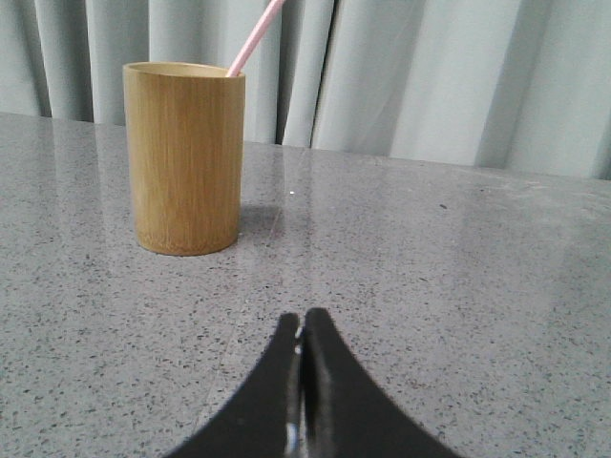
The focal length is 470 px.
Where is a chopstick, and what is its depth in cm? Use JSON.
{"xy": [255, 36], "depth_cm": 34.3}
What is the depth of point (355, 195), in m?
0.505
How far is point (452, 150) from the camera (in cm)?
67.5
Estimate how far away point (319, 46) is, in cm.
63.3
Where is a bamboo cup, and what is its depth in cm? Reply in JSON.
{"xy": [186, 157], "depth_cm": 31.3}
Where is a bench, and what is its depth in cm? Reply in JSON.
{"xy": [458, 287], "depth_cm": 33.8}
